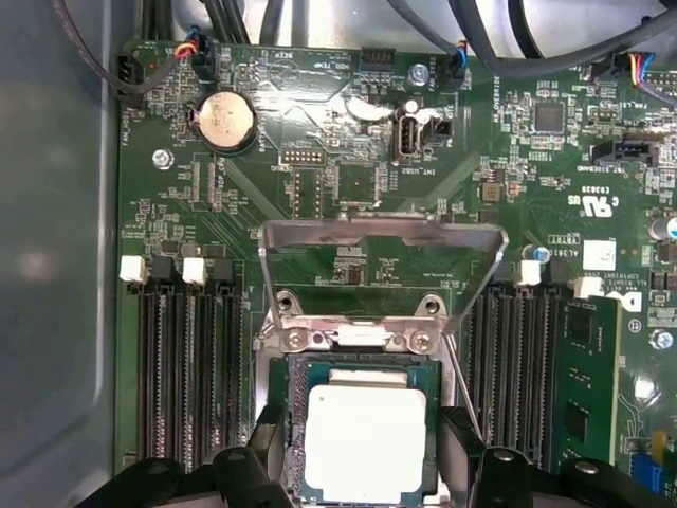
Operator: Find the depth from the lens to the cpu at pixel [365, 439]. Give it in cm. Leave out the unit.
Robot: 15.0
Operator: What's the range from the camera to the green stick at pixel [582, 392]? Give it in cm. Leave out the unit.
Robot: 14.5
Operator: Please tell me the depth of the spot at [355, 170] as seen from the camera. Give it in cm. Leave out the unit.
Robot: 16.0
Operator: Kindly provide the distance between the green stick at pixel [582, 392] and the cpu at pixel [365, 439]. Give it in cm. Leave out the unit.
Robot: 7.8
